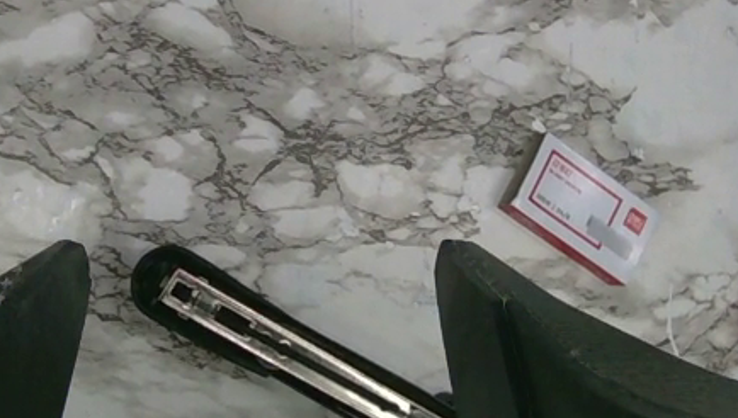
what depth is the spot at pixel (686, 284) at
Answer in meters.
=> 0.368 meters
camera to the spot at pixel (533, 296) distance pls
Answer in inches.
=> 4.4 inches
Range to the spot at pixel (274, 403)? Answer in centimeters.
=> 29.3 centimeters
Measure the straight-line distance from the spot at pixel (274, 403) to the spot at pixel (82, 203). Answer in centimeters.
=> 10.8 centimeters
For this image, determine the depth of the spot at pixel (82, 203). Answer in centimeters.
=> 27.0 centimeters
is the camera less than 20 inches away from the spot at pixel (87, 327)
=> yes
